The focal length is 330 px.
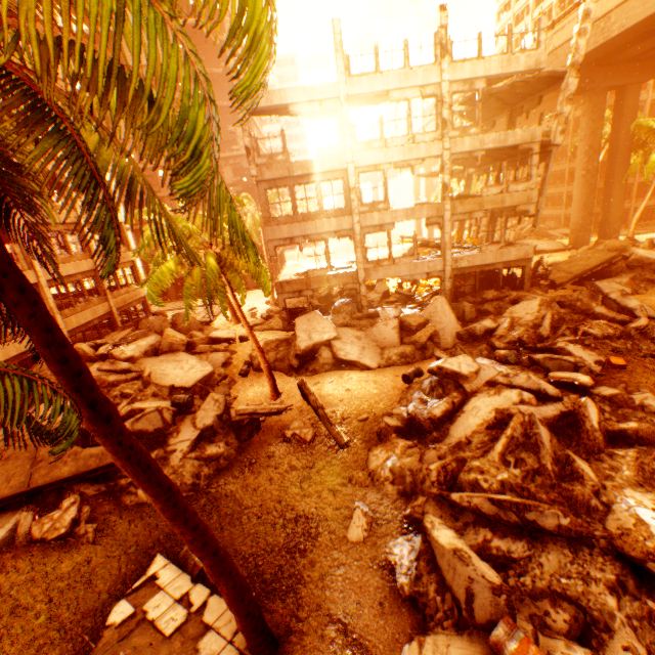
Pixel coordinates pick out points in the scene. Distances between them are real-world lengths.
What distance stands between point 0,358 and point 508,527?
2044 cm

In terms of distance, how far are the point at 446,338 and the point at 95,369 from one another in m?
17.9

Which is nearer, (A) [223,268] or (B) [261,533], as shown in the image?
(B) [261,533]

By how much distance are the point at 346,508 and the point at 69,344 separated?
310 inches

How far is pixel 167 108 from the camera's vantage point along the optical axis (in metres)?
2.51

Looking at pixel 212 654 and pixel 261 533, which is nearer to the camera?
pixel 212 654

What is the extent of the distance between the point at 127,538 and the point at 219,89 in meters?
49.6

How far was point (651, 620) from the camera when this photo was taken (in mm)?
5348

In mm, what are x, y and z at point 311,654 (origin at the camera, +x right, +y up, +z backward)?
(-296, -6092, -6102)

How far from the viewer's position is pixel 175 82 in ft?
8.01

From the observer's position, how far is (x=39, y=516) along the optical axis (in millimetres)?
9172

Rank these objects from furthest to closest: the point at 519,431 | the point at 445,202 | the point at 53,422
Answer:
the point at 445,202 → the point at 519,431 → the point at 53,422

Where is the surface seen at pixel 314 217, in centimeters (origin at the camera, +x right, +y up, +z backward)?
(-70, 598, -1781)

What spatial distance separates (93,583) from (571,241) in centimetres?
4087

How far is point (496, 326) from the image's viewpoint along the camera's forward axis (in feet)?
52.2

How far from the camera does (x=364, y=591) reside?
6.95 m

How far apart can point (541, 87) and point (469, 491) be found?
21496 mm

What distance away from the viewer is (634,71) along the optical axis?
89.2 ft

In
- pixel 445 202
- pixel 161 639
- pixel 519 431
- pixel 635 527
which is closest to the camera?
pixel 635 527

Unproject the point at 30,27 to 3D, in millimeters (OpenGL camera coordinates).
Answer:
(-2043, 2064, -2250)

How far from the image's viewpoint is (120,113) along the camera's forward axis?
11.7 feet

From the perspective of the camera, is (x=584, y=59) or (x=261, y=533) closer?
(x=261, y=533)

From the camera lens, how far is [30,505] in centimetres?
927
